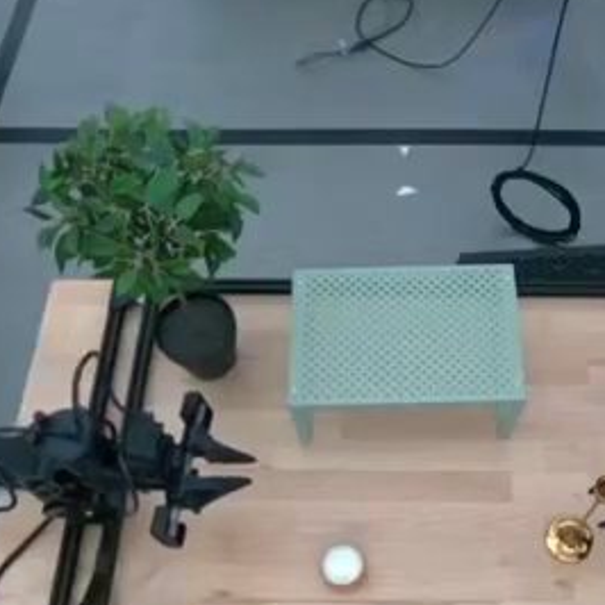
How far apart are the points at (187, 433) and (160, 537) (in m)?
0.130
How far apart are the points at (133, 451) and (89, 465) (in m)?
0.064
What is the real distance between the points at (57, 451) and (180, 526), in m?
0.163
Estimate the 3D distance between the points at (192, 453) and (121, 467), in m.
0.079
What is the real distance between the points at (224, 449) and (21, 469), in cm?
23.6
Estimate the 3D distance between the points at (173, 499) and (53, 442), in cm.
14.0
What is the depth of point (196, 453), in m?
0.869
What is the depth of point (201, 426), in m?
0.848
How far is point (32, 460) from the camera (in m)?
0.849
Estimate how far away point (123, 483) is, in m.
0.842
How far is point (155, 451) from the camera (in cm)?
78.4
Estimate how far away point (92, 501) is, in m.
0.924
